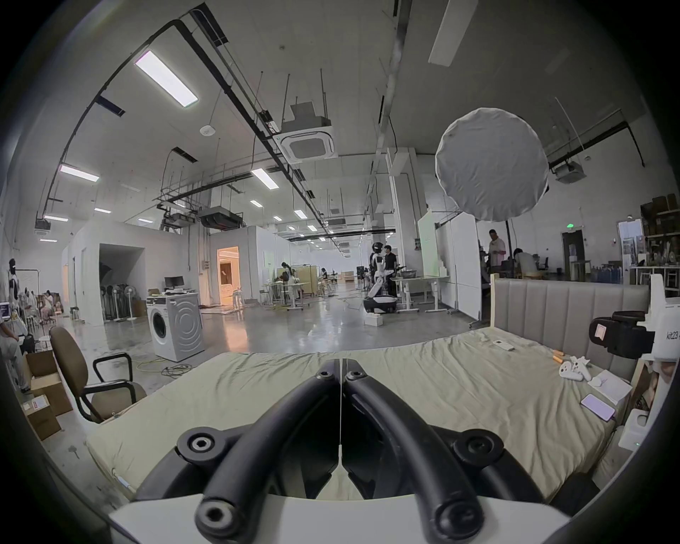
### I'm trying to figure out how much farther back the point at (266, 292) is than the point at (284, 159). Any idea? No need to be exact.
237 centimeters.

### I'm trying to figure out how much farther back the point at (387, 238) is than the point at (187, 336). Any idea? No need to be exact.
580 centimeters.

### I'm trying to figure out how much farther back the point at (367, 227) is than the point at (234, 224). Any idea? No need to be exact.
127 centimeters.

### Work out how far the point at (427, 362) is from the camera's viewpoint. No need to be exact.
90 centimeters.

